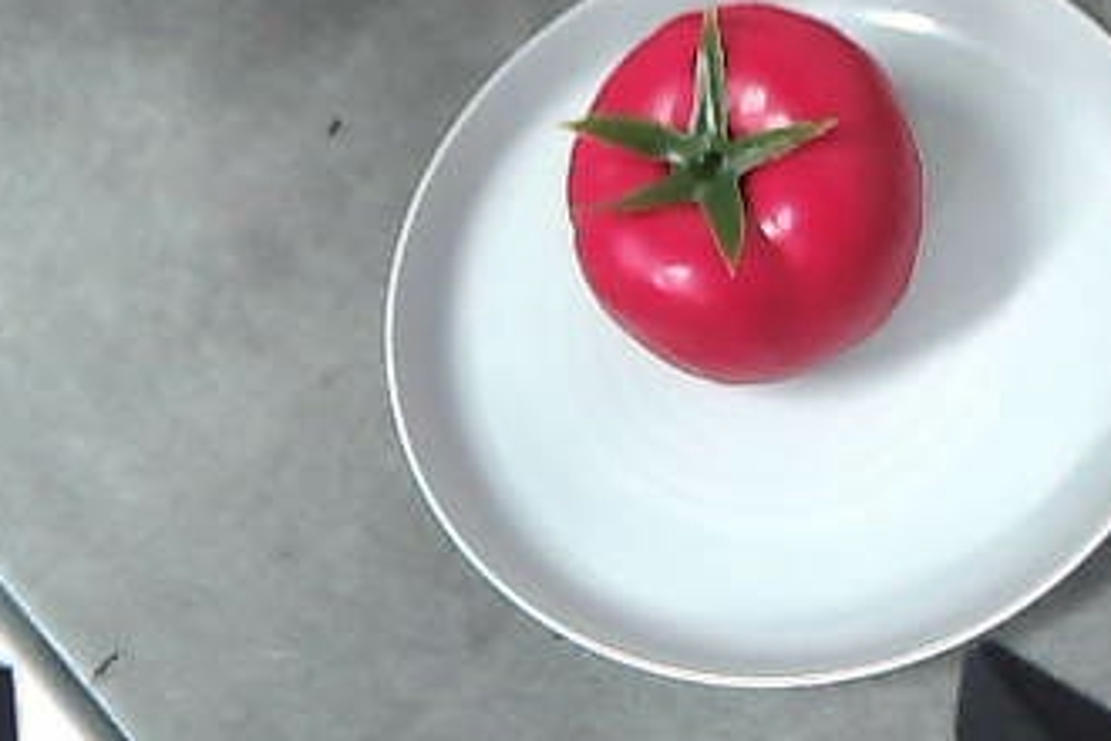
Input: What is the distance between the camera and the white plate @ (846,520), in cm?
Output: Approximately 33.6 cm.
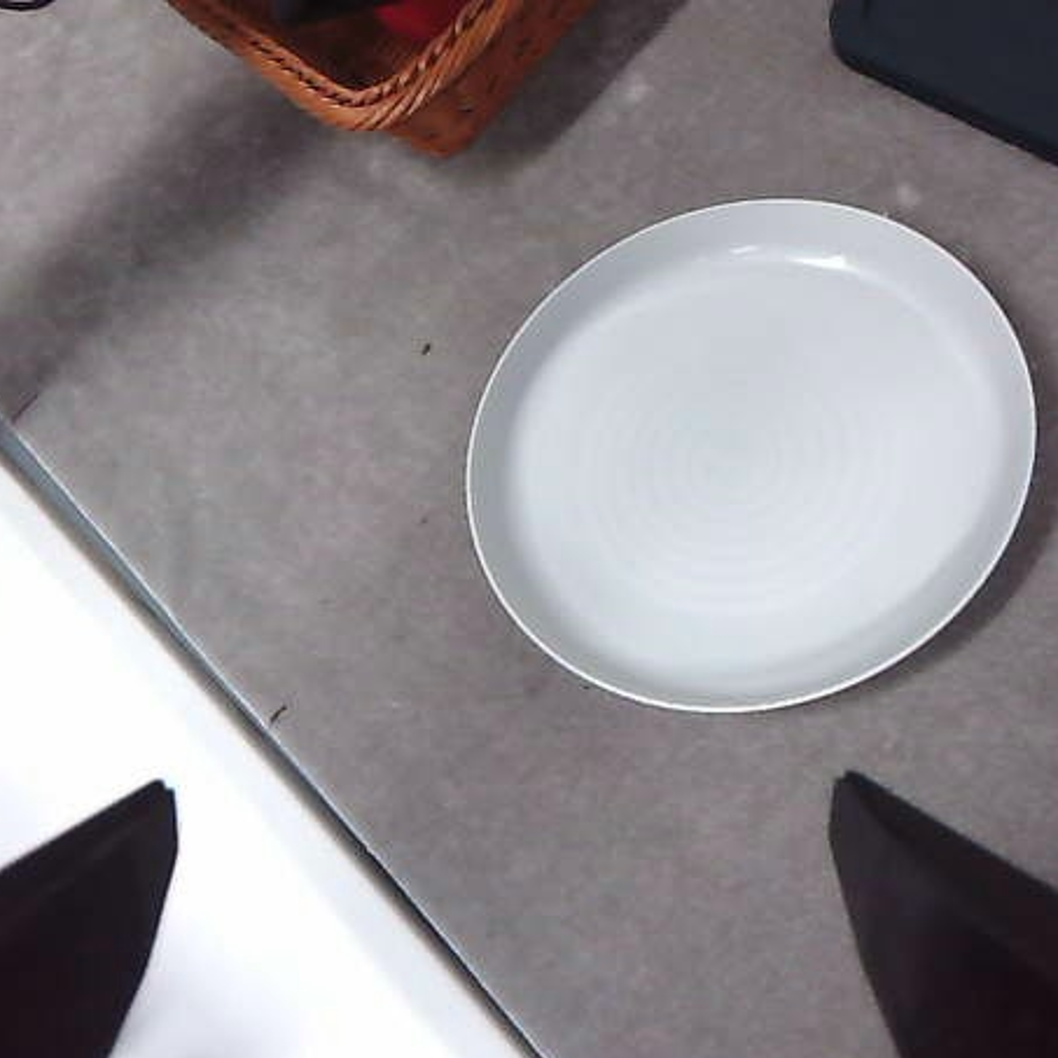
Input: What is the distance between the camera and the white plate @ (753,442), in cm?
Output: Approximately 36.3 cm.
